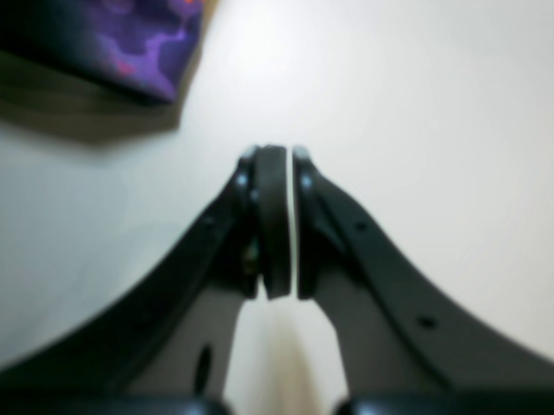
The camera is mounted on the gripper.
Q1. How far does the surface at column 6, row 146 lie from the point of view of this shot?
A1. 172 mm

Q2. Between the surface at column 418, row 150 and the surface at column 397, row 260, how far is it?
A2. 133 mm

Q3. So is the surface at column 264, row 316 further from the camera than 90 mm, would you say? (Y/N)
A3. Y

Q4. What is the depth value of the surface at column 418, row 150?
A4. 188 mm

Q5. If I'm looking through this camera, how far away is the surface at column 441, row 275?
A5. 181 mm

